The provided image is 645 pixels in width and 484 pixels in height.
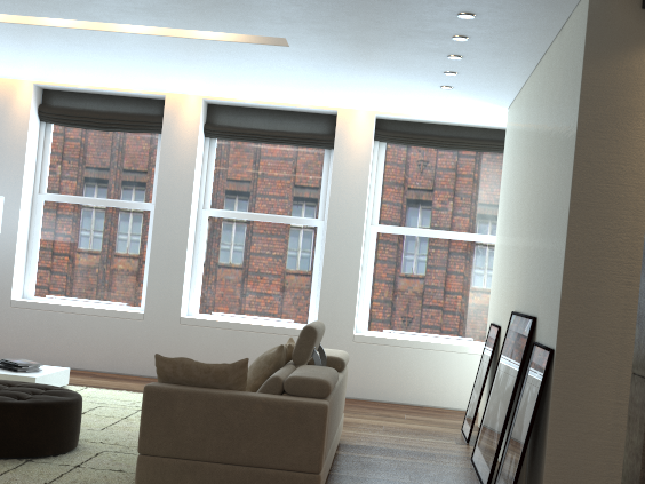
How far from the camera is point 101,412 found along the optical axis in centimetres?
792

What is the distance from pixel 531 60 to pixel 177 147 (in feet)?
14.9

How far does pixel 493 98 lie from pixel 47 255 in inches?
205

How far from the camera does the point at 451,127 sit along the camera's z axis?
35.8 ft

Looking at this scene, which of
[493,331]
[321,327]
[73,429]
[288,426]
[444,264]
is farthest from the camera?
[444,264]

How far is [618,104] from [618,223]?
0.65m

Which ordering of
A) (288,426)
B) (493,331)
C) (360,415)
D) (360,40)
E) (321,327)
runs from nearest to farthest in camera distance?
(288,426) → (321,327) → (360,40) → (493,331) → (360,415)

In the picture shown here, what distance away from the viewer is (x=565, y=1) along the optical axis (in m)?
5.94

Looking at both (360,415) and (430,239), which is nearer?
(360,415)

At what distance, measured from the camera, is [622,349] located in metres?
5.51

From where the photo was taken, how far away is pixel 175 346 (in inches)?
422

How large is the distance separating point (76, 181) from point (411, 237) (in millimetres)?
3743

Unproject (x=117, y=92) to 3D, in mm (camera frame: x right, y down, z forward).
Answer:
(-2200, -1605, 10932)

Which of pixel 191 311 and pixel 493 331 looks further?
pixel 191 311

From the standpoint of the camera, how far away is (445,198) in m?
11.0

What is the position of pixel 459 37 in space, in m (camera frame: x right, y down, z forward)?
(0.94, -1.41, 7.01)

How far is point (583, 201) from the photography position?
5552 mm

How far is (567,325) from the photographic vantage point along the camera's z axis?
18.1 ft

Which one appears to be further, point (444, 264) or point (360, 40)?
point (444, 264)

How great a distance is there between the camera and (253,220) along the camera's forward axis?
11.1 metres

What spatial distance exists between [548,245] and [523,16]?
1.44 metres

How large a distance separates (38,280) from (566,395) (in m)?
7.24

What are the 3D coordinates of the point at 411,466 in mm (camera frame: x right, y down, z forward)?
(618, 1564, 7040)
